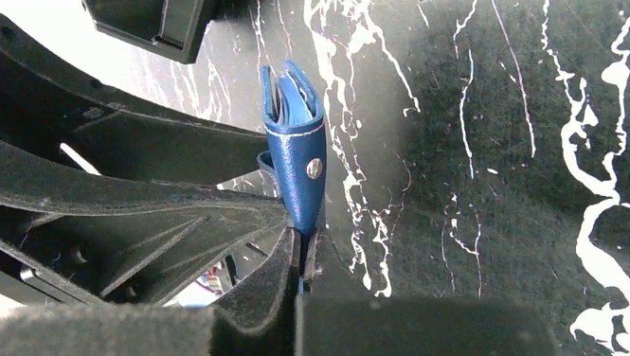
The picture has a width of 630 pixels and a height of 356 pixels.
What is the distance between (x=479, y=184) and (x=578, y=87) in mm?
57

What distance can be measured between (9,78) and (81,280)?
7.8cm

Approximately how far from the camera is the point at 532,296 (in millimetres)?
174

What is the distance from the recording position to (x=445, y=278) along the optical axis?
8.40 inches

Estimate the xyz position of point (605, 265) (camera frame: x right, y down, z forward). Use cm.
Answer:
(10.7, 3.2, 14.5)

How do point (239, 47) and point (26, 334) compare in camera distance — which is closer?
point (26, 334)

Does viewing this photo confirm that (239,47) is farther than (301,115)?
Yes

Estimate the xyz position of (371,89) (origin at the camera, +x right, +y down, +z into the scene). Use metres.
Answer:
(0.029, -0.045, 0.209)

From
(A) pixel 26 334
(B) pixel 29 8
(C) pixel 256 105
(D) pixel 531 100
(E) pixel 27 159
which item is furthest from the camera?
(B) pixel 29 8

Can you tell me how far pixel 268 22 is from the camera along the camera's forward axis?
259 millimetres

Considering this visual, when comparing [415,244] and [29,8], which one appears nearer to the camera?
[415,244]

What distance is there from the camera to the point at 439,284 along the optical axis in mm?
218

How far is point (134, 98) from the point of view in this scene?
179mm

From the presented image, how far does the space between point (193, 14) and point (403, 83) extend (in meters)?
0.149

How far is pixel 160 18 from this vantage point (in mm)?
296

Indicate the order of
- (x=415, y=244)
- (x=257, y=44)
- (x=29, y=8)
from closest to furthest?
(x=415, y=244), (x=257, y=44), (x=29, y=8)

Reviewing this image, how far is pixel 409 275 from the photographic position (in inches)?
9.29

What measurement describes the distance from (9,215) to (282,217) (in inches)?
3.57

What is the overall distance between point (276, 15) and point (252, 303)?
0.211 m

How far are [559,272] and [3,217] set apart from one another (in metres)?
0.198

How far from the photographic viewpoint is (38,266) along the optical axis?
0.135 metres

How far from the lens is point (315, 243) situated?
12.2cm

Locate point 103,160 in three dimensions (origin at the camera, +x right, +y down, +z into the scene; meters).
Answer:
(-0.092, -0.008, 0.181)
